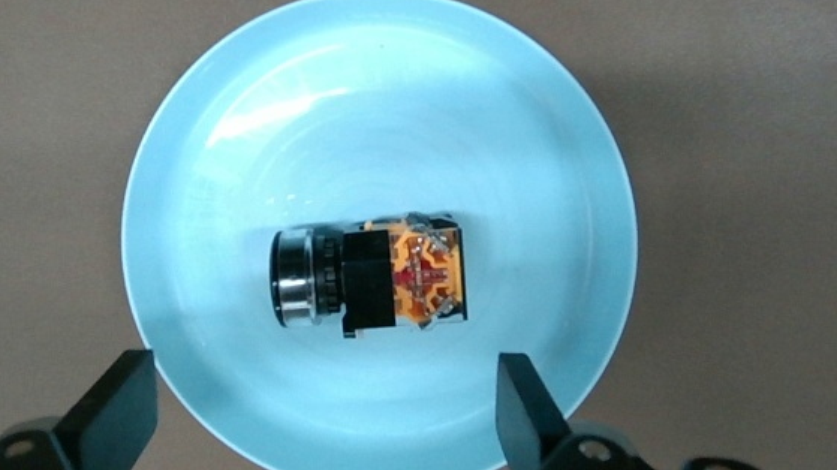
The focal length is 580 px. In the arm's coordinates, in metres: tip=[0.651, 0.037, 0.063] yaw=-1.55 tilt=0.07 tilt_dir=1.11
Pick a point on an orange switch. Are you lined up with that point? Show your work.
Orange switch: at (397, 274)
Going straight down, the gripper lands at: (340, 338)
Gap right in the image ≈ 0.019 m
Gap up in the image ≈ 0.022 m
Image right, in the arm's axes = (cos(yaw), sin(yaw)) = (cos(-1.55), sin(-1.55)) = (0.021, -1.000)
Image up, in the arm's axes = (-sin(yaw), cos(yaw)) = (1.000, 0.021)
Move = gap right × image right + gap up × image up = 0.019 × (0.021, -1.000) + 0.022 × (1.000, 0.021) = (0.022, -0.019) m
New position = tip + move = (0.651, 0.037) + (0.022, -0.019) = (0.673, 0.018) m
Distance to move = √(0.022² + (-0.019)²) = 0.029 m
Lined up (within 0.02 m)? 0.029 ≥ 0.02, so no
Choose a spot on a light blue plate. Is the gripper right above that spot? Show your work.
Light blue plate: at (255, 144)
Going straight down, the gripper lands at: (340, 338)
Gap right in the image ≈ -0.034 m
Gap up in the image ≈ 0.067 m
Image right, in the arm's axes = (cos(yaw), sin(yaw)) = (cos(-1.55), sin(-1.55)) = (0.021, -1.000)
Image up, in the arm's axes = (-sin(yaw), cos(yaw)) = (1.000, 0.021)
Move = gap right × image right + gap up × image up = -0.034 × (0.021, -1.000) + 0.067 × (1.000, 0.021) = (0.066, 0.035) m
New position = tip + move = (0.651, 0.037) + (0.066, 0.035) = (0.717, 0.072) m
Distance to move = √(0.066² + 0.035²) = 0.075 m
Lined up (within 0.02 m)? 0.075 ≥ 0.02, so no
